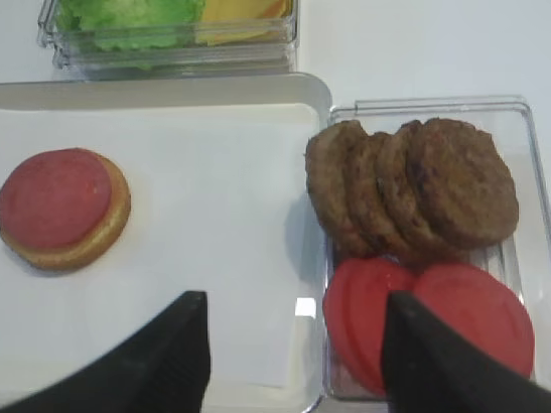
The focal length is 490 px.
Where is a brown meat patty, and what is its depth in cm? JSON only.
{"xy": [457, 171], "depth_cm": 30.9}
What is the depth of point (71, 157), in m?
0.372
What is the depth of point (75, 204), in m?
0.352
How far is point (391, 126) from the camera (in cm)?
38.1
